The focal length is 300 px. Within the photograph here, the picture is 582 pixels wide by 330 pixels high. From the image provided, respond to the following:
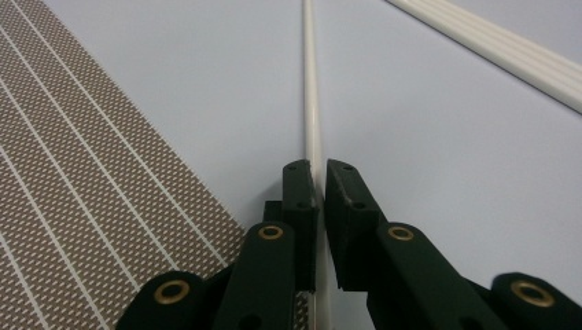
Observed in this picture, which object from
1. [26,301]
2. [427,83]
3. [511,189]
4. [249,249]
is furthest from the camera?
[427,83]

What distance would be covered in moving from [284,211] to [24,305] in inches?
3.58

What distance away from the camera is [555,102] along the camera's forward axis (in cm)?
14.3

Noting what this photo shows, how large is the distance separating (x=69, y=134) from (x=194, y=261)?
8.0cm

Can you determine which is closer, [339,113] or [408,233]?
[408,233]

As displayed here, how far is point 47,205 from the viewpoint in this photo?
110 mm

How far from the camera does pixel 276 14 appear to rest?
17.0cm

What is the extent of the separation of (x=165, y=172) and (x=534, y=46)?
196 millimetres

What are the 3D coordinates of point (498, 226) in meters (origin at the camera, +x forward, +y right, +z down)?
(0.113, 0.079, 0.023)

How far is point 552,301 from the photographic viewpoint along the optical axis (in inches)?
2.05

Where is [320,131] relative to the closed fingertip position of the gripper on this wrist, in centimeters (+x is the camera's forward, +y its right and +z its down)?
(1.8, 0.3, -2.2)

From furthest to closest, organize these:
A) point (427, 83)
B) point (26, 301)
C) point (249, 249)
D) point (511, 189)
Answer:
point (427, 83), point (511, 189), point (26, 301), point (249, 249)

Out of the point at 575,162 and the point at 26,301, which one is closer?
the point at 26,301

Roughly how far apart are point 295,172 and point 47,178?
99 millimetres

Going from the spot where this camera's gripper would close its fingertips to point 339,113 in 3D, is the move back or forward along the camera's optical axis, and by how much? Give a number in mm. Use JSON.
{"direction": "forward", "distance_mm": 23}

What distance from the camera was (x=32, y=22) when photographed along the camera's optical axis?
0.526 feet

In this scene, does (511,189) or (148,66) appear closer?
(511,189)

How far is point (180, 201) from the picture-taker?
112 millimetres

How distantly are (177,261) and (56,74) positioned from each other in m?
0.113

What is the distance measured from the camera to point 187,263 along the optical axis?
10.1 cm

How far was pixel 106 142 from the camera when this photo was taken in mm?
124

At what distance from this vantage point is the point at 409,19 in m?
0.171

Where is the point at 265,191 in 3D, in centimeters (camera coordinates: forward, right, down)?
(11.7, -1.0, 1.0)

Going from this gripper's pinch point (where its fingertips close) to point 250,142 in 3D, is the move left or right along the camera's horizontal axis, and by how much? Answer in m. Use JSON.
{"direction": "left", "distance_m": 0.027}

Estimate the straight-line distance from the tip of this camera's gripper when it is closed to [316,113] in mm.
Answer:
38

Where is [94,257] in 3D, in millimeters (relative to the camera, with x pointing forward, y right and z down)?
(101, -68, 32)
